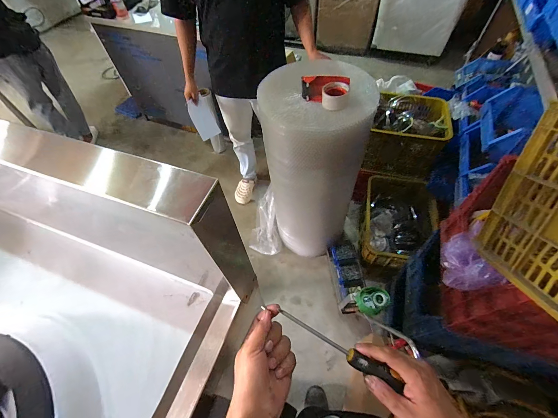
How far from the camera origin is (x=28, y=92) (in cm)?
180.7

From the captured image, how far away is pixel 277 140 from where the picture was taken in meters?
0.90

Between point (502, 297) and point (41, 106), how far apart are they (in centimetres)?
281.0

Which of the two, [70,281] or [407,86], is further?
[407,86]

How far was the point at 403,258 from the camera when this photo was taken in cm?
122.2

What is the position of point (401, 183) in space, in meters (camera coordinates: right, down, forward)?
(0.740, -0.157, 1.540)

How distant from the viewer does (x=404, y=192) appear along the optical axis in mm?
1534

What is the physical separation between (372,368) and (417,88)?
2.29 meters

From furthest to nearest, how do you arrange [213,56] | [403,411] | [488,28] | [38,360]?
[488,28] > [213,56] > [38,360] > [403,411]

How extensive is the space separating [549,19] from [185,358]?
4.686ft

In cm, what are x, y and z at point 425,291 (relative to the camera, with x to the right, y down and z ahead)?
(55.2, 31.1, 96.0)

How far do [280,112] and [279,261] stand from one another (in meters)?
1.06

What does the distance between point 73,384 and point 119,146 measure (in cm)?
243.3

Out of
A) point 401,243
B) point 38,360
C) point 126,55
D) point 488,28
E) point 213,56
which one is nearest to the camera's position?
point 38,360

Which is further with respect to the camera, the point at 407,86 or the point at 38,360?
the point at 407,86

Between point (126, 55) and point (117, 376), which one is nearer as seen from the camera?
point (117, 376)

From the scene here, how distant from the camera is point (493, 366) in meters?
0.88

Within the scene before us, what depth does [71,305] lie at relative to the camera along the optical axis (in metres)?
0.47

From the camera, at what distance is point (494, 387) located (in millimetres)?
858

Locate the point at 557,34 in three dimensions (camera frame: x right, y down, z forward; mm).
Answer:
(882, -554, 803)

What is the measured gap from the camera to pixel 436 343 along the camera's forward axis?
947 millimetres

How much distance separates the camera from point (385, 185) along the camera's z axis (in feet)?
5.12

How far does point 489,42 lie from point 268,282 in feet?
6.79
